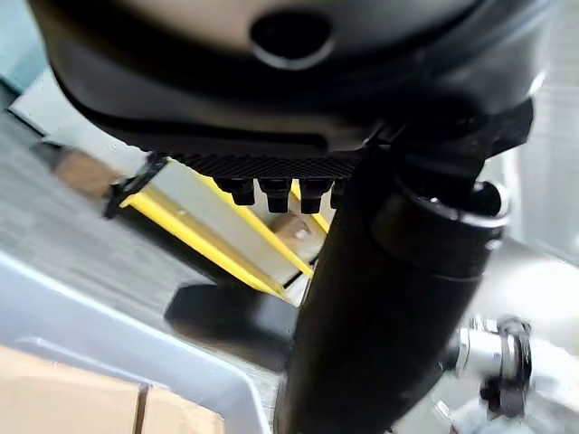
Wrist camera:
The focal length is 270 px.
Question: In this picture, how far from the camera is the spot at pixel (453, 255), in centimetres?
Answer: about 6.2 centimetres

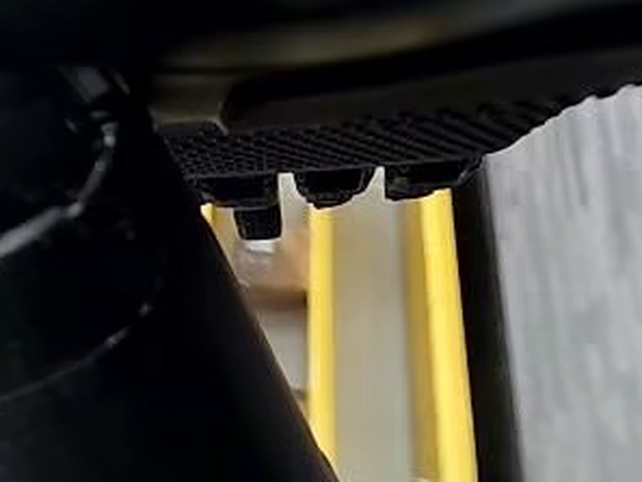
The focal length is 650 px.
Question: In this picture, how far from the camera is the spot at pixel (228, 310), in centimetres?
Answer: about 6.9 centimetres

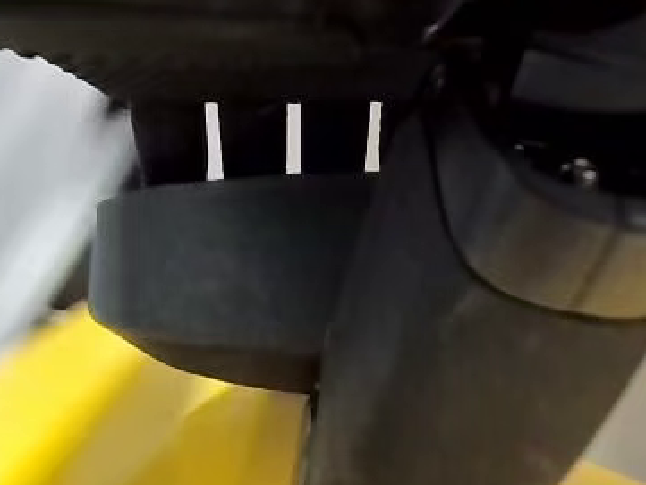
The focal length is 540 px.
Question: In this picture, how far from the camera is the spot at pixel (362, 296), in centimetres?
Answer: about 7.6 centimetres

